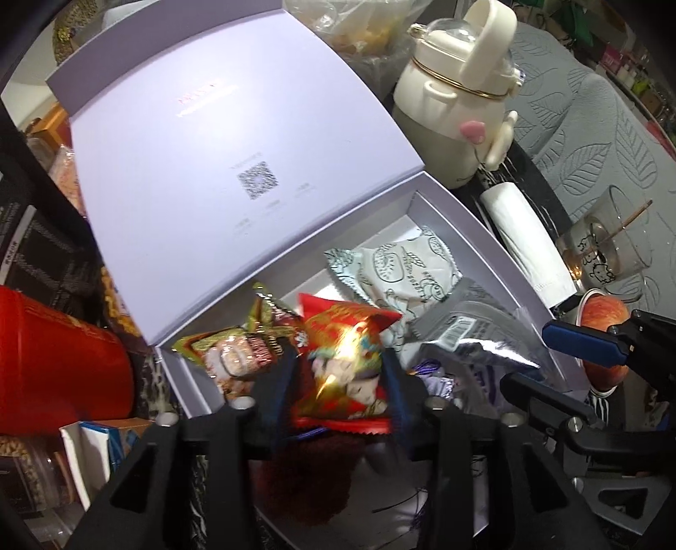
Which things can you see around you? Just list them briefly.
Lidded box, several packets, white bottle with a handle, red container, clear glass, white roll, round reddish fruit
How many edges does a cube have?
A cube has twelve edges.
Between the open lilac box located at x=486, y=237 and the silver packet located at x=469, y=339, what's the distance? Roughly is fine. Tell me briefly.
They're about 9 centimeters apart.
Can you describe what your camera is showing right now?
A gripper holds a shiny red packet over an open pale purple box with other packets in it, surrounded by clutter that includes a white jug-like bottle and a red container.
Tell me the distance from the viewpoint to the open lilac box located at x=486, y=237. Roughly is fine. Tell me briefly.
The camera is 16 centimeters from the open lilac box located at x=486, y=237.
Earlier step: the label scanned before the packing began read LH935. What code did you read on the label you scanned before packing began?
LH935
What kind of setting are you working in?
A cluttered indoor tabletop
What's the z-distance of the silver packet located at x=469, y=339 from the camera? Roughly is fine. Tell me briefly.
Maybe 10 centimeters.
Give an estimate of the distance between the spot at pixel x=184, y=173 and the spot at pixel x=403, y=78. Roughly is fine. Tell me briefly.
Roughly 18 centimeters in a straight line.
